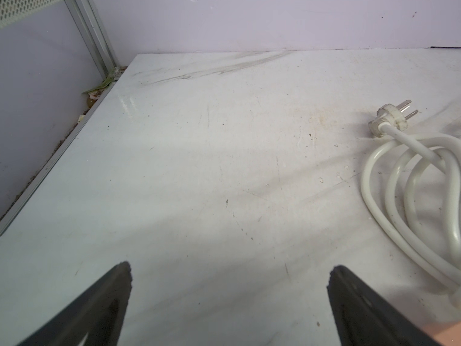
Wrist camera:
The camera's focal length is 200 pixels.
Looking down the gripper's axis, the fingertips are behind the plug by 154 mm.
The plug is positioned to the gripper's right.
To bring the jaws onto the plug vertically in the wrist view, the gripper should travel 32 mm up.
